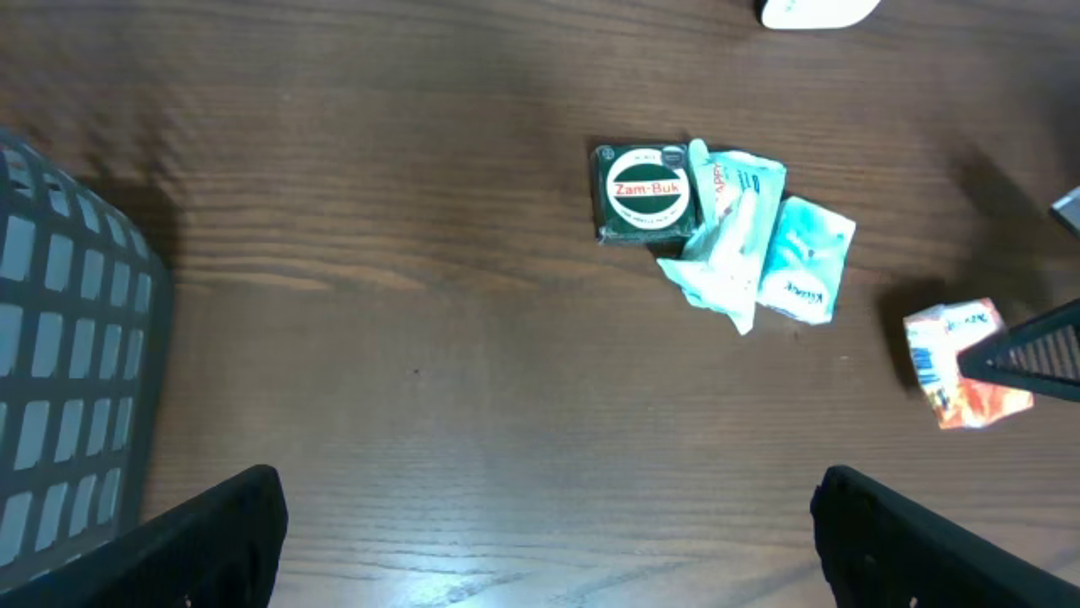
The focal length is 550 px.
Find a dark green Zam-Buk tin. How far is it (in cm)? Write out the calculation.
Pixel: (647, 210)
Edge pixels: (645, 146), (645, 242)
Span in the image = 242 − 146 = 96 px
Physical span ≈ 6.6 cm
Distance from the camera = focal length × physical span / span in the image = 550 × 6.6 / 96 = 37.8 cm
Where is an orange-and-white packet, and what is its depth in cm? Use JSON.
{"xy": [972, 404], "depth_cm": 34.6}
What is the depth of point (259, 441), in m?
0.337
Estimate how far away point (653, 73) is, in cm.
40.5
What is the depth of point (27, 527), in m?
0.224
